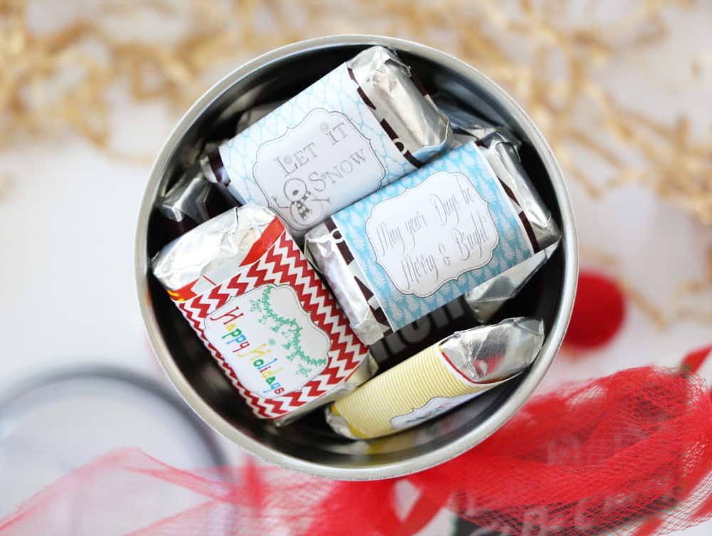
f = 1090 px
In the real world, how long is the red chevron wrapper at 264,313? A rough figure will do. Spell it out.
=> forty-two millimetres
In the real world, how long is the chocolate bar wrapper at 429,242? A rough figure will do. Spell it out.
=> forty-four millimetres
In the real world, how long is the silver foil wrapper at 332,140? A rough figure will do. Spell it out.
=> forty-six millimetres
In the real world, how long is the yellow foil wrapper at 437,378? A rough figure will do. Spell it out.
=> forty-four millimetres
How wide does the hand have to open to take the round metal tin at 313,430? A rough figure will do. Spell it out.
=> eighty-seven millimetres
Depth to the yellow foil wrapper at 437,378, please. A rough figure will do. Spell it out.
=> two hundred seven millimetres
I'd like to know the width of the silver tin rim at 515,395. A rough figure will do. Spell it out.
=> eighty-four millimetres
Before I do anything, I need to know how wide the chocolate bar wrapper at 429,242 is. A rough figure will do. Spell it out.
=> thirty-one millimetres
